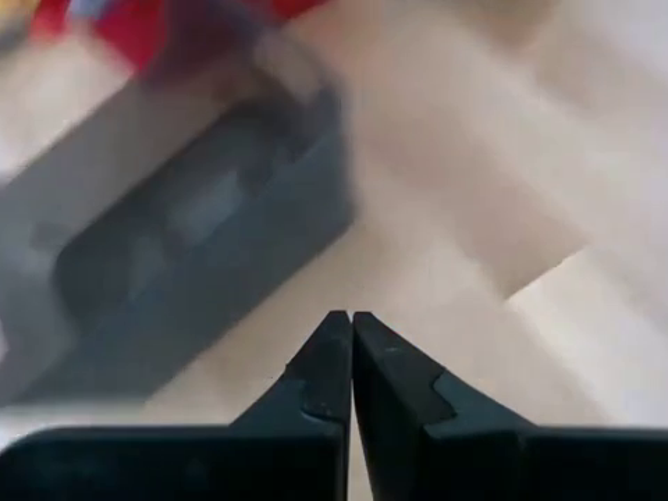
1. What's the z-distance of pixel [571, 361] from the camera in inches? Return JSON.
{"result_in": 7.7}
2. How far into the scene is the grey tray seen at [138, 265], counting from the camera in inches? Return JSON.
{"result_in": 10.6}
3. Say the depth of pixel [258, 230]. Measure in inches. Return JSON.
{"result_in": 10.1}
